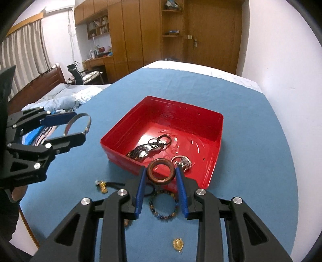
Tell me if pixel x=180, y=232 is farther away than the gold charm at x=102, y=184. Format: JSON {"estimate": false}
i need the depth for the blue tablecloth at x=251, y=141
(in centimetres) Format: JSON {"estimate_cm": 33.6}
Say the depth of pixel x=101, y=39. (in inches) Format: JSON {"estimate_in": 88.6}
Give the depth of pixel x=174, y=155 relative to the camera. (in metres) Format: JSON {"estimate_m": 0.312}
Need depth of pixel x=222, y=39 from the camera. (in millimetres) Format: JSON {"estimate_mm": 1579}
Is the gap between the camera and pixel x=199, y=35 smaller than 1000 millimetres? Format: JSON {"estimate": false}
